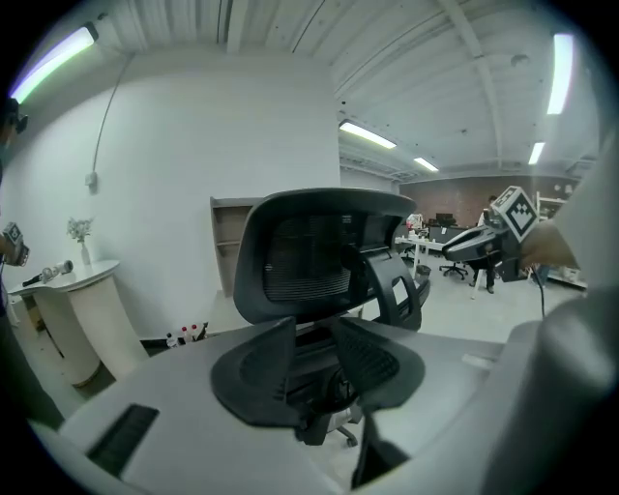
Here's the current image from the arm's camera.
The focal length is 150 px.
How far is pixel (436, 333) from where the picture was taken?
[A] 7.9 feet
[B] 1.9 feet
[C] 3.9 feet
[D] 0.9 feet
C
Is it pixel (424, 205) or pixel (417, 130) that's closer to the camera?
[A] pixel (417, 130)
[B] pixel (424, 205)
A
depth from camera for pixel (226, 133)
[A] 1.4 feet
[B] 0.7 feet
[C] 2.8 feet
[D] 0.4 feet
C
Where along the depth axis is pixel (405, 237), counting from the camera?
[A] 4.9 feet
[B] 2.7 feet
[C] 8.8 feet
C
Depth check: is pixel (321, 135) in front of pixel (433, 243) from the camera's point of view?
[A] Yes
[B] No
A
